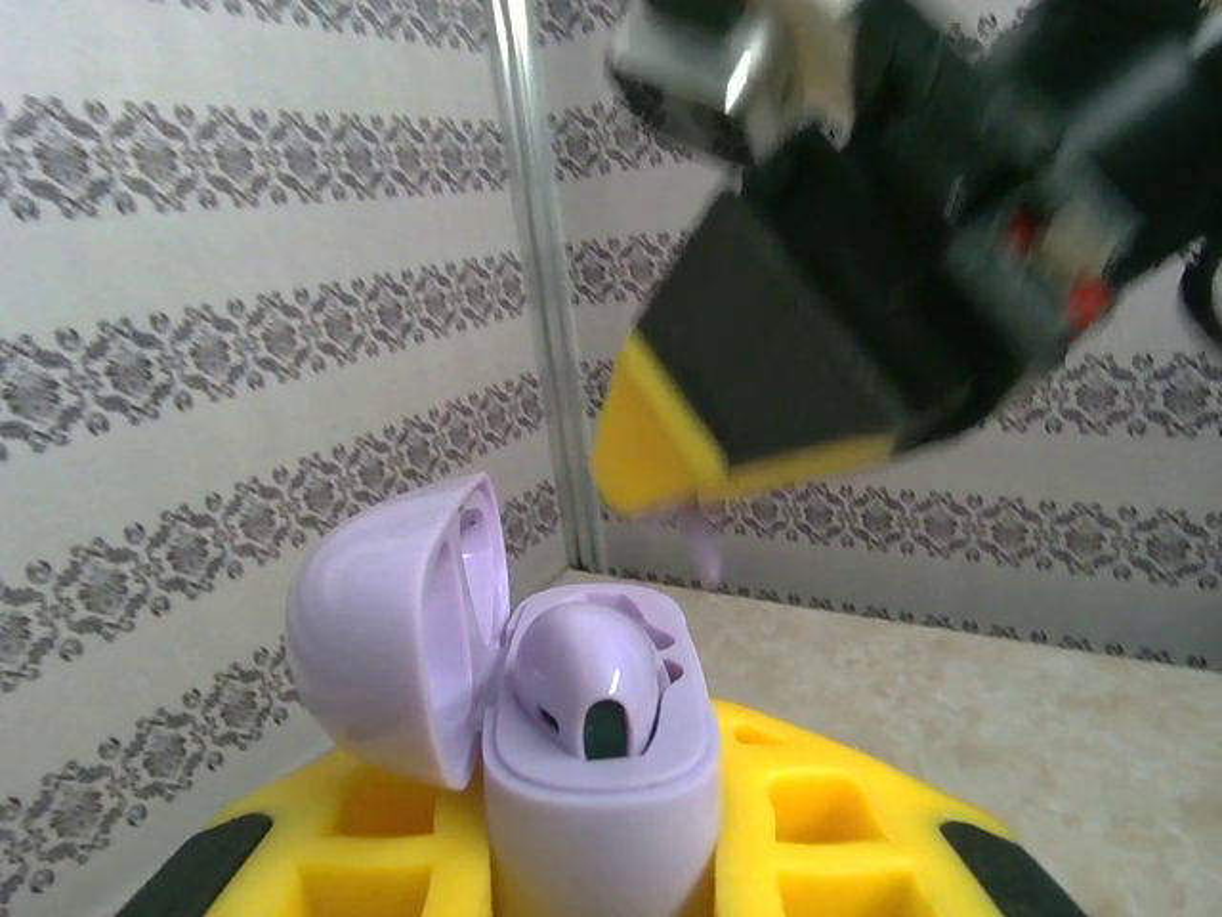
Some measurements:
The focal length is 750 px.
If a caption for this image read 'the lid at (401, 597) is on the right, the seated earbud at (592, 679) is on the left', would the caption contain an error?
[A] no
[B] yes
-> [B]
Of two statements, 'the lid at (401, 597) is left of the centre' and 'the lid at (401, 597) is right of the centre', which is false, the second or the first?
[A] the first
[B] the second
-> [B]
